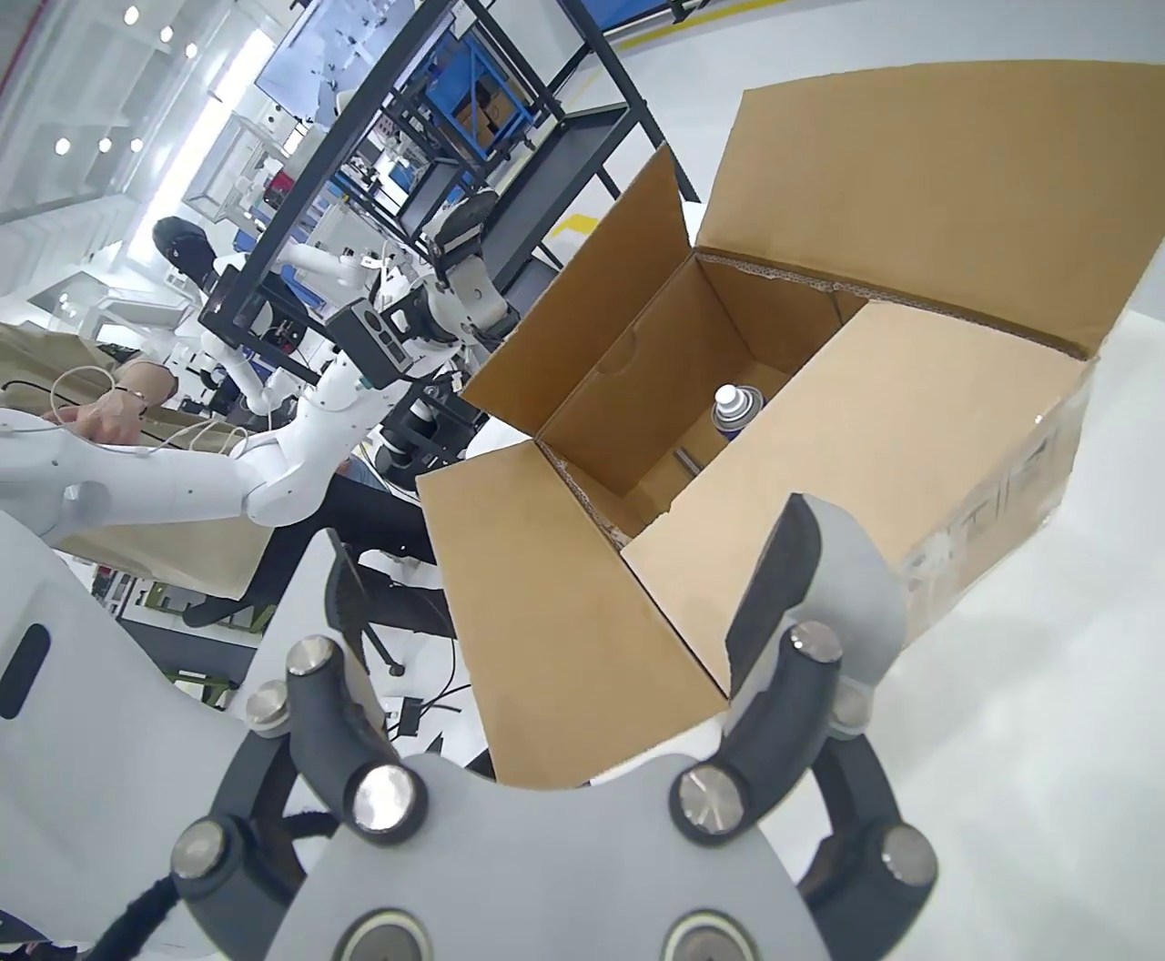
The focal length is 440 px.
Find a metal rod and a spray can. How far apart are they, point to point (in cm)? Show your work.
Metal rod: at (687, 457), depth ≈ 48.9 cm
Spray can: at (736, 409), depth ≈ 35.2 cm
Gap across the image ≈ 3.2 cm
Depth gap = 48.9 - 35.2 = 13.7 cm
Distance = sqrt(gap across the image^2 + depth gap^2) = sqrt(3.2^2 + 13.7^2) = 14.1 cm
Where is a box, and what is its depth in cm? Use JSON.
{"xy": [910, 165], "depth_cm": 22.8}
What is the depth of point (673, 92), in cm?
231.3
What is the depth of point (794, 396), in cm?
26.7
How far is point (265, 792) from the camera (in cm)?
7.1
